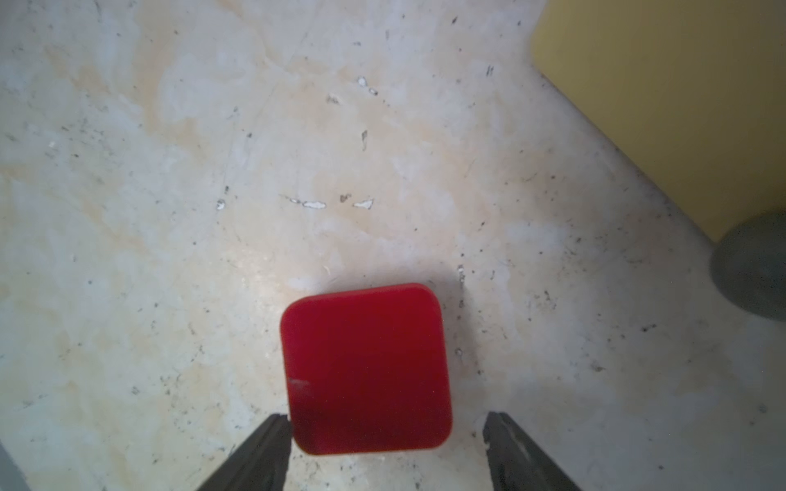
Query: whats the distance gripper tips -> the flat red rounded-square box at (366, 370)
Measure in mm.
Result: Roughly 19mm.
